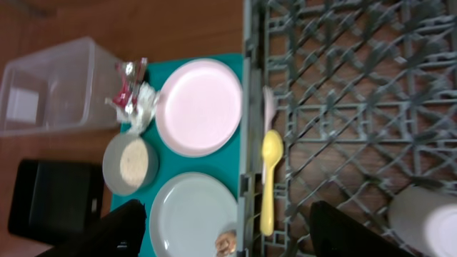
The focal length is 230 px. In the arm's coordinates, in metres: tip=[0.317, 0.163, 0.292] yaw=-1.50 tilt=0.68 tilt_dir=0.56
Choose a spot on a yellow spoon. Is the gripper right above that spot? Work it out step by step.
Yellow spoon: at (272, 147)
Going straight down, the gripper lands at: (293, 177)
Error right in the image ≈ -0.025 m
Error up in the image ≈ 0.044 m
Image right, in the arm's axes = (cos(yaw), sin(yaw)) = (cos(-1.50), sin(-1.50)) = (0.071, -0.997)
Image up, in the arm's axes = (-sin(yaw), cos(yaw)) = (0.997, 0.071)
Move = error right * image right + error up * image up = -0.025 * (0.071, -0.997) + 0.044 * (0.997, 0.071) = (0.042, 0.028) m
New position = tip + move = (0.317, 0.163) + (0.042, 0.028) = (0.359, 0.191) m
Distance to move = sqrt(0.042^2 + 0.028^2) = 0.050 m
Lined up (within 0.02 m)? 0.050 >= 0.02, so no
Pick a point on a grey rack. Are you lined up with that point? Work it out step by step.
Grey rack: at (353, 58)
Going straight down, the gripper lands at: (293, 177)
Error right in the image ≈ 0.096 m
Error up in the image ≈ 0.180 m
Image right, in the arm's axes = (cos(yaw), sin(yaw)) = (cos(-1.50), sin(-1.50)) = (0.071, -0.997)
Image up, in the arm's axes = (-sin(yaw), cos(yaw)) = (0.997, 0.071)
Move = error right * image right + error up * image up = 0.096 * (0.071, -0.997) + 0.180 * (0.997, 0.071) = (0.186, -0.083) m
New position = tip + move = (0.317, 0.163) + (0.186, -0.083) = (0.503, 0.080) m
Distance to move = sqrt(0.186^2 + (-0.083)^2) = 0.204 m
Lined up (within 0.02 m)? 0.204 >= 0.02, so no
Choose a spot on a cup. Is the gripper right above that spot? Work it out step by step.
Cup: at (119, 188)
Going straight down, the gripper lands at: (293, 177)
Error right in the image ≈ -0.336 m
Error up in the image ≈ -0.028 m
Image right, in the arm's axes = (cos(yaw), sin(yaw)) = (cos(-1.50), sin(-1.50)) = (0.071, -0.997)
Image up, in the arm's axes = (-sin(yaw), cos(yaw)) = (0.997, 0.071)
Move = error right * image right + error up * image up = -0.336 * (0.071, -0.997) + (-0.028) * (0.997, 0.071) = (-0.052, 0.333) m
New position = tip + move = (0.317, 0.163) + (-0.052, 0.333) = (0.265, 0.496) m
Distance to move = sqrt((-0.052)^2 + 0.333^2) = 0.337 m
Lined up (within 0.02 m)? 0.337 >= 0.02, so no
